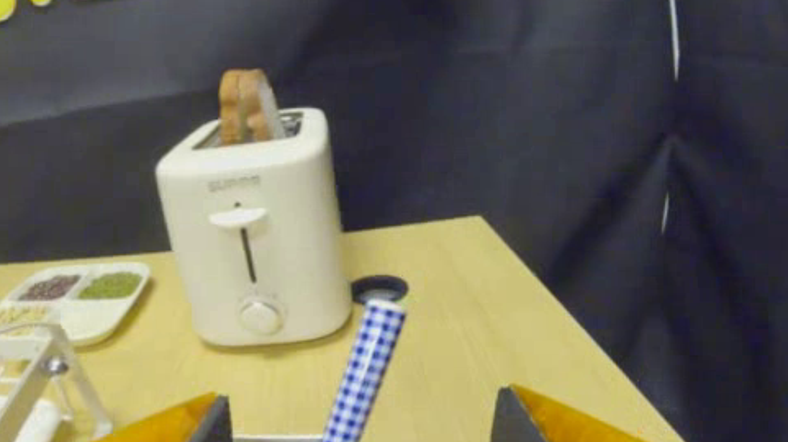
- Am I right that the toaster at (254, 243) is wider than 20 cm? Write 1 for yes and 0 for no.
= 0
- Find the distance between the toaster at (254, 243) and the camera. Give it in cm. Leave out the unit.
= 34.9
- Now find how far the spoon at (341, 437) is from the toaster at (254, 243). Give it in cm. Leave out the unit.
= 22.7
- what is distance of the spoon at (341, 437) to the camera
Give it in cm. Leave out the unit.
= 13.7
